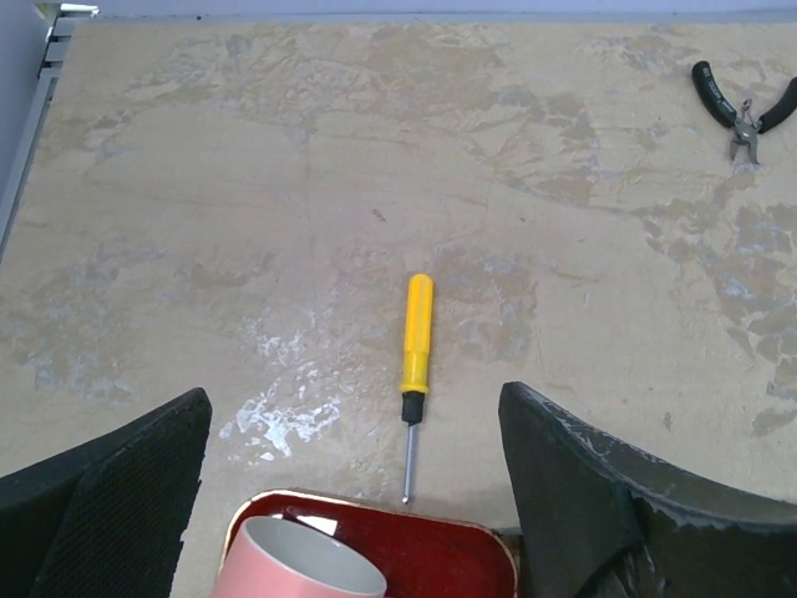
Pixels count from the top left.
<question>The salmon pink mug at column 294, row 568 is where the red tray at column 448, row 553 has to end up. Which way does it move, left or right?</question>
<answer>left</answer>
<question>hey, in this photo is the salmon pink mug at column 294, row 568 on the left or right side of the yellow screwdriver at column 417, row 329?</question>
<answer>left</answer>
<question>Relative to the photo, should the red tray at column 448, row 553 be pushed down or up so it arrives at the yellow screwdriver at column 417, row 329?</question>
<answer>up</answer>
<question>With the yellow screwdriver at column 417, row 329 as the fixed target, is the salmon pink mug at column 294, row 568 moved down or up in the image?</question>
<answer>up</answer>
